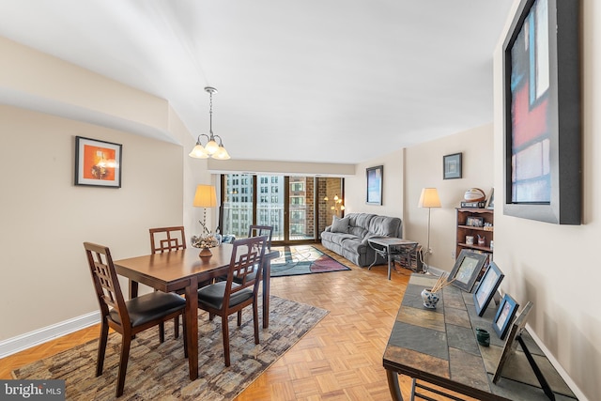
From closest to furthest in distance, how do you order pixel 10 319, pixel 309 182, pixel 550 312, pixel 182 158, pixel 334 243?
pixel 550 312
pixel 10 319
pixel 182 158
pixel 334 243
pixel 309 182

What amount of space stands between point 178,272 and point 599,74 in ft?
7.55

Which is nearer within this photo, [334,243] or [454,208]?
[454,208]

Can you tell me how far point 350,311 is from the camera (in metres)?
2.95

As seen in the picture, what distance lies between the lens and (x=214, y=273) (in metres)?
2.00

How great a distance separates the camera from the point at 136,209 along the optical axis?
3023 mm

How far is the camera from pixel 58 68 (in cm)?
200

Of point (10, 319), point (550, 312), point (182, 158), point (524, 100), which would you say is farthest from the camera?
point (182, 158)

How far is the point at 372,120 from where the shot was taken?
346cm

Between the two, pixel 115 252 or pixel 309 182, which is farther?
pixel 309 182

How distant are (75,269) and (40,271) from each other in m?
0.25

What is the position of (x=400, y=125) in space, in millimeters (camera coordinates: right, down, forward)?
(1474, -1107, 3639)

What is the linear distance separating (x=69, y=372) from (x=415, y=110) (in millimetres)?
4149

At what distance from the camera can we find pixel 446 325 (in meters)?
1.12

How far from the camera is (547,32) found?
82 centimetres

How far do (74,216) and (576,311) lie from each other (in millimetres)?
3635

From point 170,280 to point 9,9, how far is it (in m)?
1.91

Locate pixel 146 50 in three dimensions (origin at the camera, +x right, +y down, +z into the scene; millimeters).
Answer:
(-1168, -1136, 1866)

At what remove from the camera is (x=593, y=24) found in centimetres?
68

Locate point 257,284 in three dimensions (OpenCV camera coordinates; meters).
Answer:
(-0.40, 0.78, 2.30)

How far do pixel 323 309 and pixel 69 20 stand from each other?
335 cm

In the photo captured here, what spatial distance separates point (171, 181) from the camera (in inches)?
132
